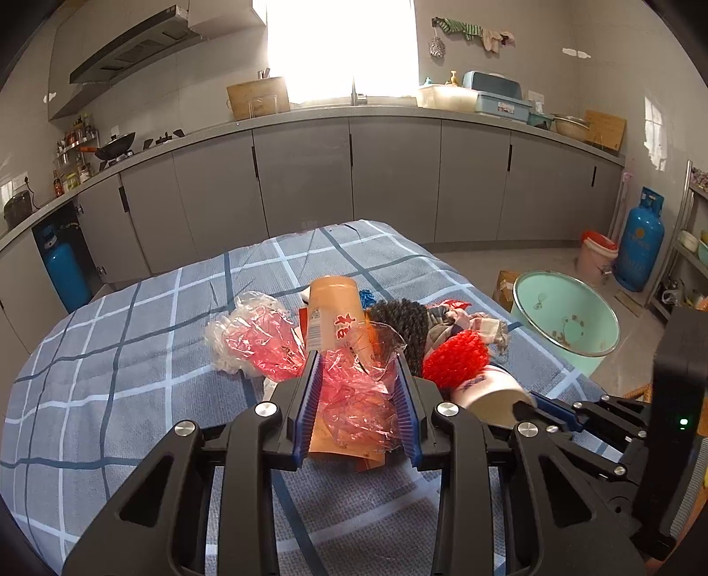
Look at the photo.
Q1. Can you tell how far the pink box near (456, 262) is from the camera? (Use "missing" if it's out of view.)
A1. missing

